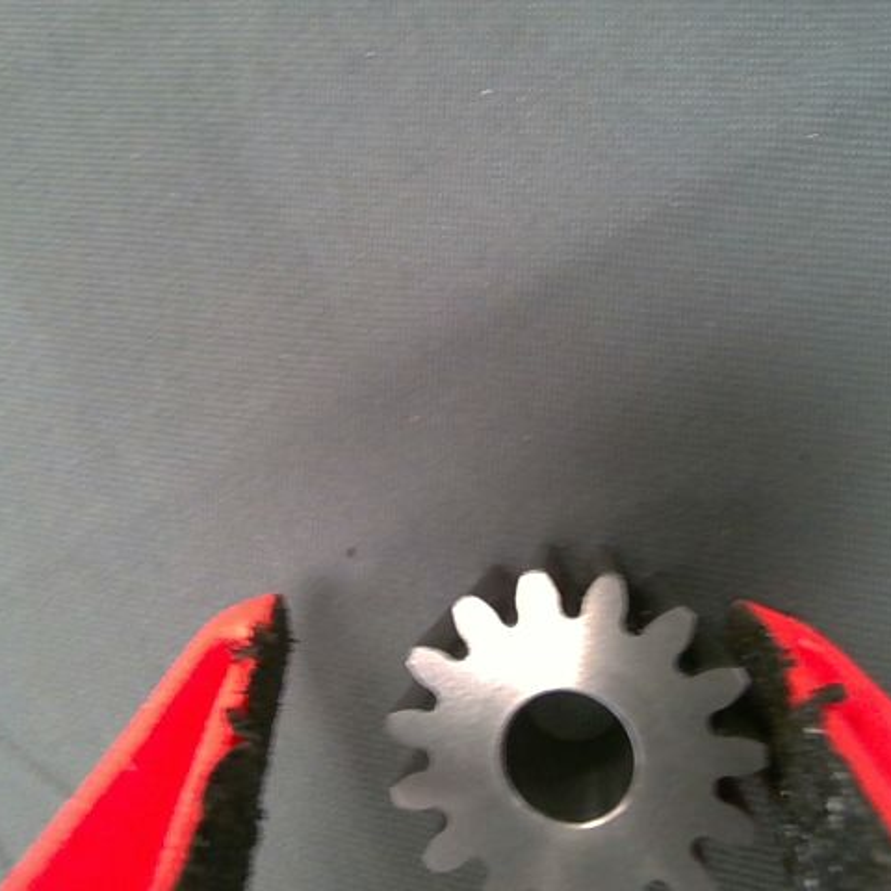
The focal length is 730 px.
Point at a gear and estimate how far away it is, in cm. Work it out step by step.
Pixel: (544, 667)
Endpoints: (390, 731), (711, 731)
Apparent size = 711 - 390 = 321 px
Physical size ≈ 3.8 cm
Distance from the camera = focal length · physical size / apparent size = 730 · 3.8 / 321 = 8.6 cm
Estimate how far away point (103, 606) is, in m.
0.117
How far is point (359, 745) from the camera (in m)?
0.108
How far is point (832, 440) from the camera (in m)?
0.095
